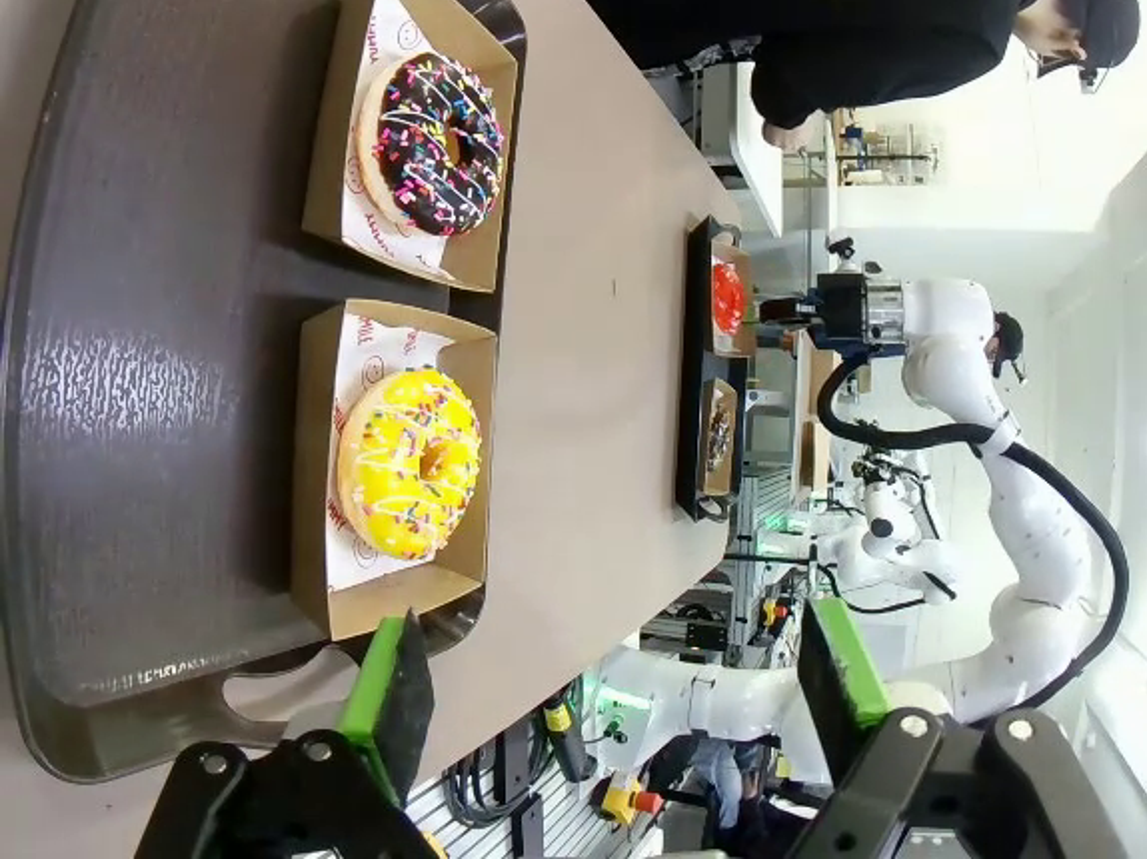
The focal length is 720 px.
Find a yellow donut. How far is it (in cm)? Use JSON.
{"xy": [410, 438], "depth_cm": 32.3}
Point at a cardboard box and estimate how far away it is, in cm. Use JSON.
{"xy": [348, 610], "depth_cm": 30.5}
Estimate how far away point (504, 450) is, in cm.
48.3
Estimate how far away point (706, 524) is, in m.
1.022
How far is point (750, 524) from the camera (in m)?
2.748
